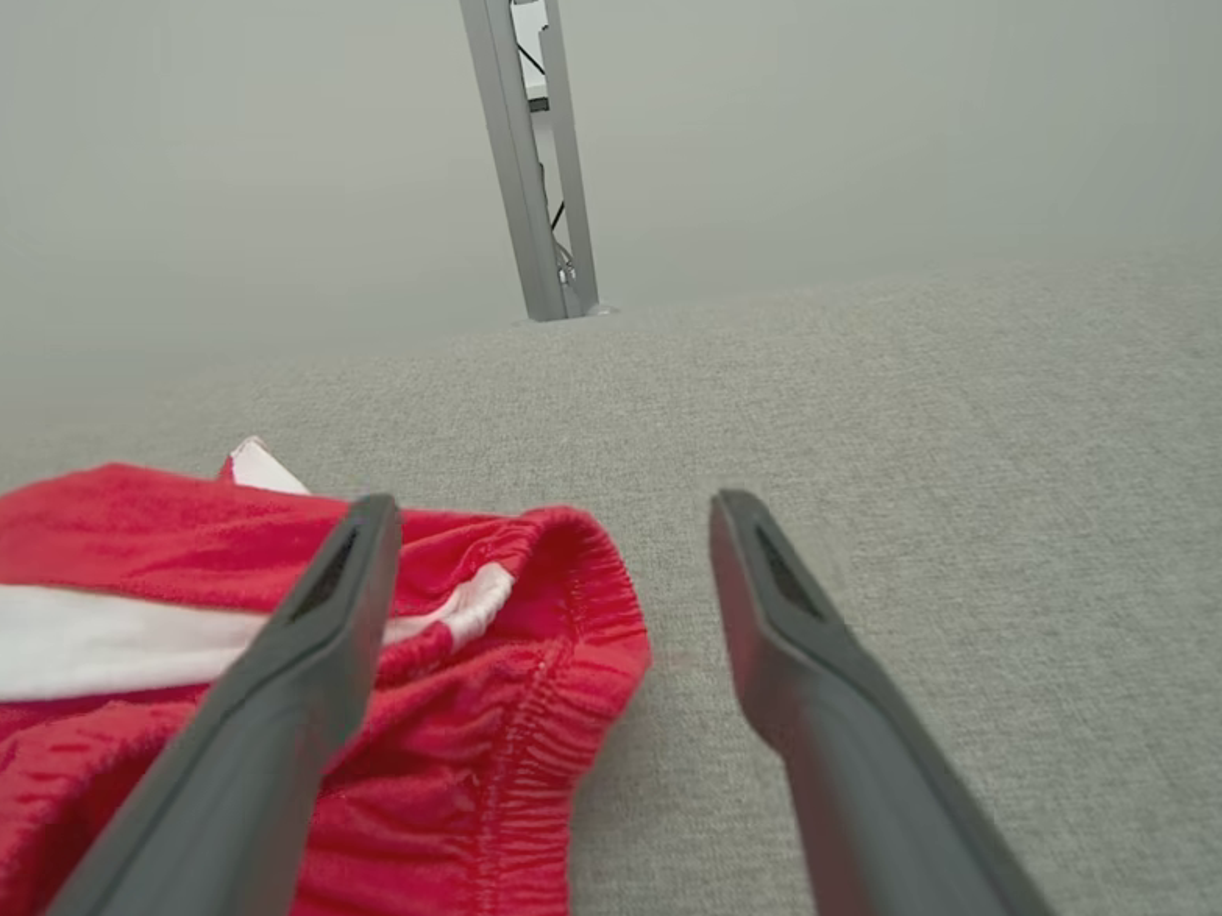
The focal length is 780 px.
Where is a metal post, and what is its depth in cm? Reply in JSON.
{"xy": [512, 74], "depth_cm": 60.0}
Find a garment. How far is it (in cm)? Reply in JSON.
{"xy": [92, 635], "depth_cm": 15.4}
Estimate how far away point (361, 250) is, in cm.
68.2
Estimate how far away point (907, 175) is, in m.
0.622
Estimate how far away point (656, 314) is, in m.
0.403
